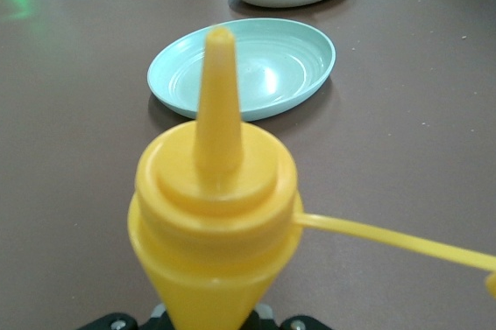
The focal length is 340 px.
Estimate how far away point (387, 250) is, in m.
0.213
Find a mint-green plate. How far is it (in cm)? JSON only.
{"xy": [286, 56], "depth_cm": 38.5}
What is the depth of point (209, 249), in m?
0.083
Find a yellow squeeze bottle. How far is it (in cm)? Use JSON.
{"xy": [215, 235], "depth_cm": 8.2}
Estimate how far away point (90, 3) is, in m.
0.636
